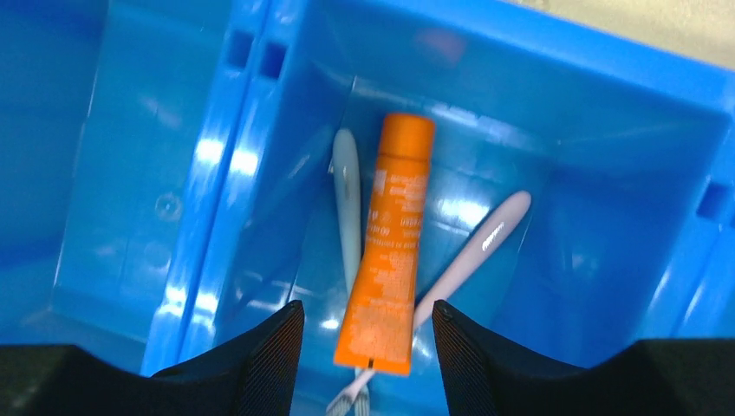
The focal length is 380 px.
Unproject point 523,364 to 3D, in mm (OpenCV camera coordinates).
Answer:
(30, 31, 76)

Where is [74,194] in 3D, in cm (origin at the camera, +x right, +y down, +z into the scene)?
(-19.2, -1.2, 23.8)

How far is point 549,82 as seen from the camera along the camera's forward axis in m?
0.13

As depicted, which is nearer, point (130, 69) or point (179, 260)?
point (179, 260)

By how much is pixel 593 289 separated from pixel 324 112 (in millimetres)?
139

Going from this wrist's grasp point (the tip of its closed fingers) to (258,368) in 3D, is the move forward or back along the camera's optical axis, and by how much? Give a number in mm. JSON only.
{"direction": "back", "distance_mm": 61}

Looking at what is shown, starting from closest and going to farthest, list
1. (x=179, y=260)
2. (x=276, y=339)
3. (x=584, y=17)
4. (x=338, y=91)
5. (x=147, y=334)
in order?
1. (x=276, y=339)
2. (x=179, y=260)
3. (x=338, y=91)
4. (x=584, y=17)
5. (x=147, y=334)

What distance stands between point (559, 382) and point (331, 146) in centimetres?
18.9

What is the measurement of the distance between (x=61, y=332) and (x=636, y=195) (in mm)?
326

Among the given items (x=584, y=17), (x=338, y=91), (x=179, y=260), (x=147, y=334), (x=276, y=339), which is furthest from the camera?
(x=147, y=334)

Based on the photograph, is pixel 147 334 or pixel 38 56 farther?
pixel 147 334

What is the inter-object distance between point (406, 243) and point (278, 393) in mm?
115

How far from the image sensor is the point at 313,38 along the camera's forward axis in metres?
0.13

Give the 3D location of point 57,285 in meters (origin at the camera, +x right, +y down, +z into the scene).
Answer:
(-0.211, 0.049, 0.248)

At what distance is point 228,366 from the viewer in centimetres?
7.6

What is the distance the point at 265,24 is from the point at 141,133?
16.2 cm

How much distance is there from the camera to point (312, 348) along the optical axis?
0.24 m

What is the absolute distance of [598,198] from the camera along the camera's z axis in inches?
6.46

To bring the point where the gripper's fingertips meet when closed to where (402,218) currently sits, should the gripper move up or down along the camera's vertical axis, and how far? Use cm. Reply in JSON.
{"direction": "up", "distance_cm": 3.3}

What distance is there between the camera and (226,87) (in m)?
0.12

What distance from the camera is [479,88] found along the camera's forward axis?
166 mm

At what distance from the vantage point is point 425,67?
0.523 ft

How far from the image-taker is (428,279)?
0.762 feet

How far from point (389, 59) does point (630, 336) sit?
0.457 feet

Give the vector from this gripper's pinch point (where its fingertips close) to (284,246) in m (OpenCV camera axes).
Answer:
(-0.043, -0.019, 0.043)

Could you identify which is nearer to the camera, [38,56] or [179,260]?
[179,260]

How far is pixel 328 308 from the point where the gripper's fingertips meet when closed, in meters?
0.10
